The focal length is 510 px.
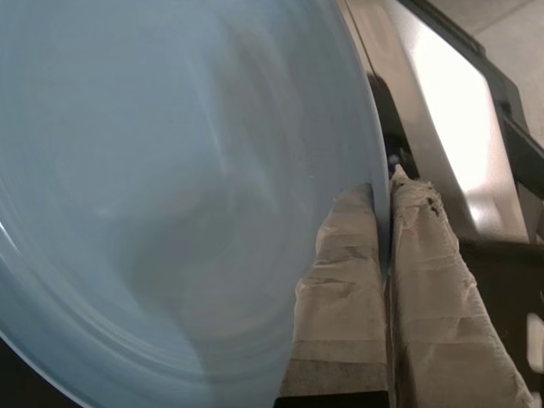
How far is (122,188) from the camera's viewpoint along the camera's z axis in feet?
0.684

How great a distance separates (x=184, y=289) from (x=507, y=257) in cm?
16.4

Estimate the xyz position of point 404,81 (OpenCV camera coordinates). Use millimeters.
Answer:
(128, -117, 477)

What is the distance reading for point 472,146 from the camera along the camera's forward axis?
0.467 meters

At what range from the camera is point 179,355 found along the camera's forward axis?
21.3cm

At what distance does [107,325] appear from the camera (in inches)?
8.73

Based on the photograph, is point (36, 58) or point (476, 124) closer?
point (36, 58)

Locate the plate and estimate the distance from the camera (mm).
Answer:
(111, 173), 207 mm

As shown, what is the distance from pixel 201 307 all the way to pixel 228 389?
3.4 centimetres

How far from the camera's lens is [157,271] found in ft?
0.702

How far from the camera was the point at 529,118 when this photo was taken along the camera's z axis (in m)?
0.668

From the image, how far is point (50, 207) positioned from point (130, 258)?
0.124 ft

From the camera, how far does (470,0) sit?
669 mm

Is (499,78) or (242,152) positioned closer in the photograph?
(242,152)

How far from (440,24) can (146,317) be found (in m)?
0.386

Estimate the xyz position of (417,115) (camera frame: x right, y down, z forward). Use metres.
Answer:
(0.142, -0.086, 0.482)

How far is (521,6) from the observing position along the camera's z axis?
636 millimetres
